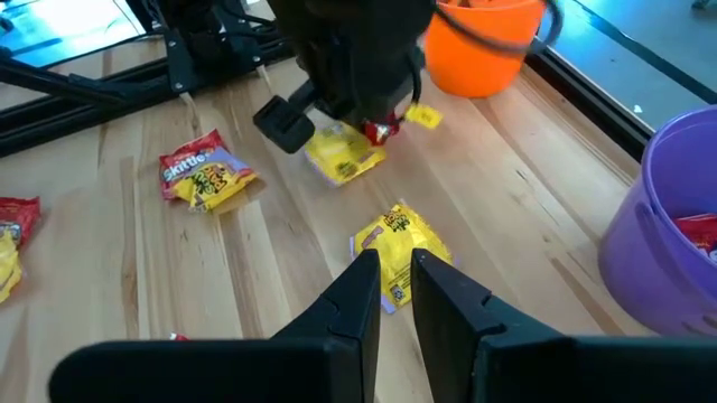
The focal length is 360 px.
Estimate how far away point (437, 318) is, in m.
0.079
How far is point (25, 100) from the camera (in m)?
0.505
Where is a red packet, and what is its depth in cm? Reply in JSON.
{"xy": [18, 208], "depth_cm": 39.7}
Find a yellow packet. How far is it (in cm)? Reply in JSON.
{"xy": [342, 155], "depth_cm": 38.4}
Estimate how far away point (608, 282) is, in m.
0.288
